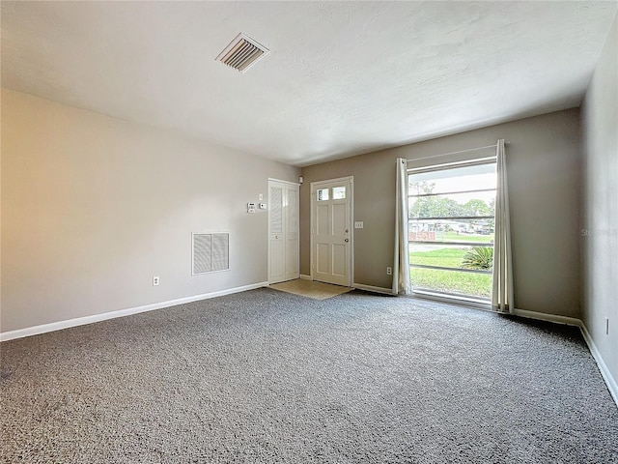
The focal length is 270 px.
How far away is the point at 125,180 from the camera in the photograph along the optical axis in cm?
364

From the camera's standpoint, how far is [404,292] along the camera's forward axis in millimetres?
4629

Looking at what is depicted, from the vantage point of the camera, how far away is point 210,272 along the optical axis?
457 centimetres

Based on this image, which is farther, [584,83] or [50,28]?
[584,83]

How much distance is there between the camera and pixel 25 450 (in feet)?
4.55

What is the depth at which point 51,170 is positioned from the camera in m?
3.09

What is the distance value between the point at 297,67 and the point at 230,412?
9.00ft

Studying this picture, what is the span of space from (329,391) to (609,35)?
3335mm

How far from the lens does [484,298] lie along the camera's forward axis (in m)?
4.07

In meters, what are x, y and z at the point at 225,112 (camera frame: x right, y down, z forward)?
(-1.05, -1.50, 3.38)

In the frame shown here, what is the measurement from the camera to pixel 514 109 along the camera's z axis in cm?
329

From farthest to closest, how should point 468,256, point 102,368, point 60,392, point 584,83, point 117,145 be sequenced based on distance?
1. point 468,256
2. point 117,145
3. point 584,83
4. point 102,368
5. point 60,392

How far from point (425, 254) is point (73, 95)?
5325 mm

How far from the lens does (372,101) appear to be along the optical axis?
10.1 feet

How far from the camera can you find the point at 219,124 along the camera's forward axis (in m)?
3.76

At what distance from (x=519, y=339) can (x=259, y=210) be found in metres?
4.37

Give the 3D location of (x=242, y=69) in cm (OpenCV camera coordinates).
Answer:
(-60, -147, 244)

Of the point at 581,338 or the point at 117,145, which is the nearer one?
the point at 581,338

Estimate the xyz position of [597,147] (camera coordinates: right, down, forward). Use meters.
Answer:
(2.61, -0.76, 2.44)

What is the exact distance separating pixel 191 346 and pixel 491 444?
2469 millimetres

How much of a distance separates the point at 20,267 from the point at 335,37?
3.88 m

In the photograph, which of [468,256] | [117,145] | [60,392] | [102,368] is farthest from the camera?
[468,256]

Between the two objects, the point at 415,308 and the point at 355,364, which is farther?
the point at 415,308
